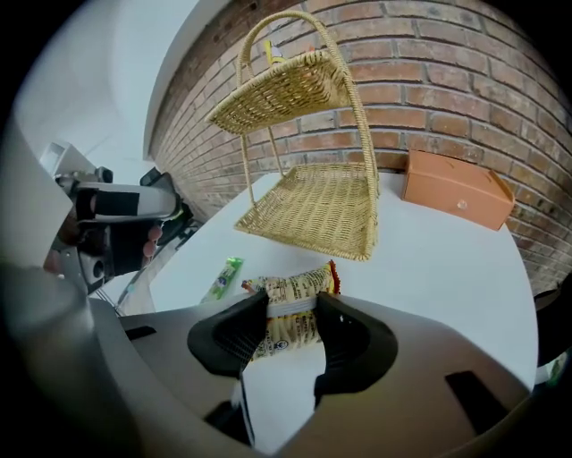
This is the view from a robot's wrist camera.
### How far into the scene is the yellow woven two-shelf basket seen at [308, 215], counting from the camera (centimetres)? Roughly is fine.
Roughly 26 cm from the viewpoint.

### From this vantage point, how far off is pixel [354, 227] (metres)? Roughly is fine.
Around 0.20 m.

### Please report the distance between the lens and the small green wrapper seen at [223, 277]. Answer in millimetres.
Looks like 201 mm.

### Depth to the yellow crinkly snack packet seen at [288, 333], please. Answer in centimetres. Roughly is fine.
The camera is 10 cm from the yellow crinkly snack packet seen at [288, 333].

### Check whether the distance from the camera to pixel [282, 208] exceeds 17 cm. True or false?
True.

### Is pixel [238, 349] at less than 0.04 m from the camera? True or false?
False.

